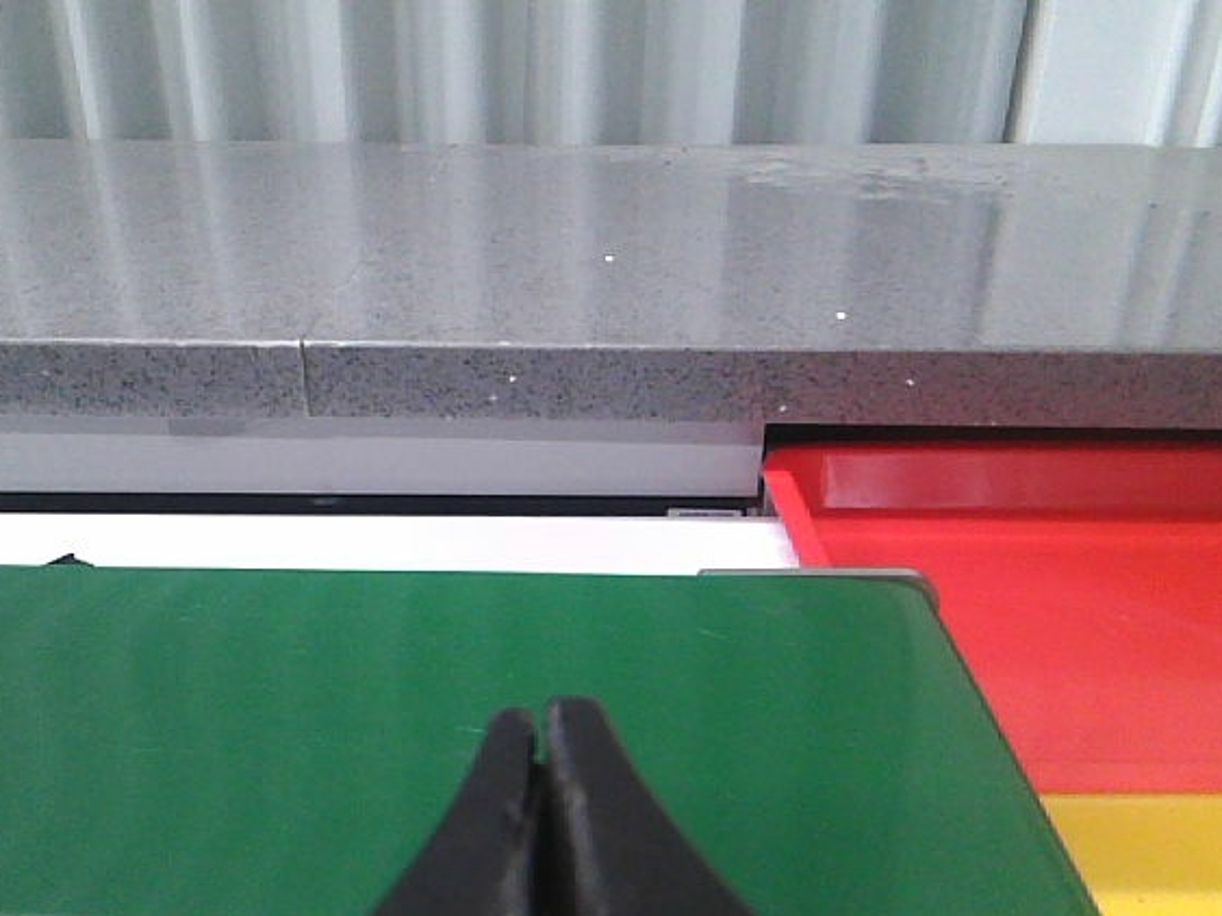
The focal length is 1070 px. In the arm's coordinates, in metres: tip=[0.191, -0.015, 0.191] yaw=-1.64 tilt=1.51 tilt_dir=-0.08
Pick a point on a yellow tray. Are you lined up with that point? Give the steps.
Yellow tray: at (1155, 856)
Spot straight below the gripper: below the picture
Gap right in the picture ~ 0.185 m
Gap up in the picture ~ 0.160 m
Picture right, in the arm's axes = (cos(yaw), sin(yaw)) = (cos(-1.64), sin(-1.64)) = (-0.069, -0.998)
Picture up, in the arm's axes = (-sin(yaw), cos(yaw)) = (0.998, -0.069)
Move = gap right * picture right + gap up * picture up = 0.185 * (-0.069, -0.998) + 0.160 * (0.998, -0.069) = (0.147, -0.196) m
Goal = tip + move = (0.191, -0.015) + (0.147, -0.196) = (0.338, -0.211) m
Length of the move = sqrt(0.147**2 + (-0.196)**2) = 0.245 m
Lined up (within 0.02 m)? 0.245 >= 0.02, so no
